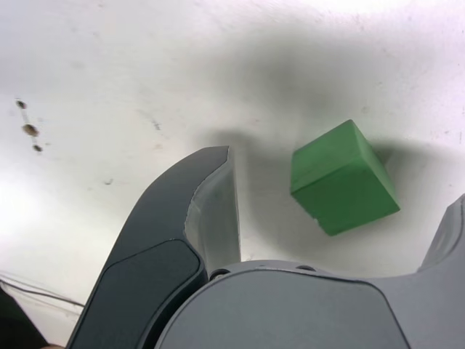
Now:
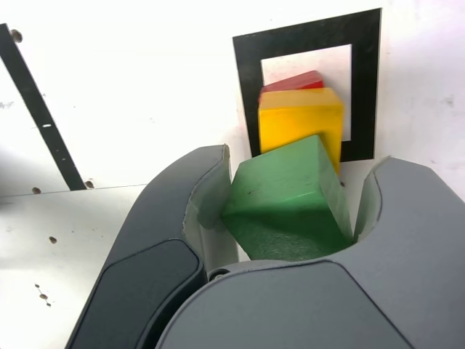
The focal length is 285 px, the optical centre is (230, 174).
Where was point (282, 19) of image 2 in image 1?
out of view
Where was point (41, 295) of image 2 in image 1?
[26, 126]
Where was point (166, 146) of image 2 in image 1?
out of view
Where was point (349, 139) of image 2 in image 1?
out of view
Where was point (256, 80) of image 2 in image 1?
out of view
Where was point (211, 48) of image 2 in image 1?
out of view
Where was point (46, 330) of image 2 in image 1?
[26, 195]
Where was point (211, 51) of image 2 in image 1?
out of view
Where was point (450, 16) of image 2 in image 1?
out of view
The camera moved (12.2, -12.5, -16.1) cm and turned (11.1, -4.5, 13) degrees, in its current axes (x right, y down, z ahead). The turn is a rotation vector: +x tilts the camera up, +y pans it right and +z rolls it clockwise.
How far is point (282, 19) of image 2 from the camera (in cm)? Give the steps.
Match in image 1: out of view, so can't triangulate
Estimated depth ≈ 18.9 cm
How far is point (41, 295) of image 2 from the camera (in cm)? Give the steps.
Match in image 1: (26, 126)
Lens distortion: small
With the camera's turn undone = (26, 126) rotated by (-11.1, 4.5, -13) degrees = (59, 224)
Shift in y = 224 − 295 = -71 px
Pixels from centre = 224 − 174 = 50 px
Depth = (focal length × move down − pixels from centre × move ahead) / shift = (285 × (-12.5) − 50 × (-16.1)) / (-71) = (-3562.5 − (-805)) / (-71) = -2757.5 / (-71) = 38.8 cm
